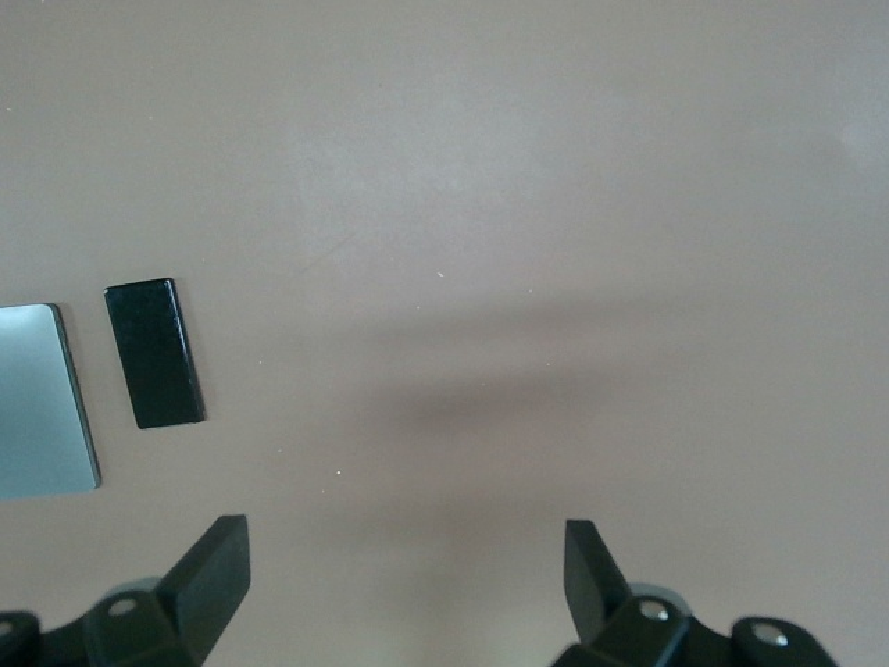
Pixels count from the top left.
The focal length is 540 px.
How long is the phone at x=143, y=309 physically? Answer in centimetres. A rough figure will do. My estimate is 16 cm.
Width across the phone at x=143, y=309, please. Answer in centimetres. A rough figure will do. It measures about 8 cm.
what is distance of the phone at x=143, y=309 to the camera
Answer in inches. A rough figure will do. It's about 22 in away.
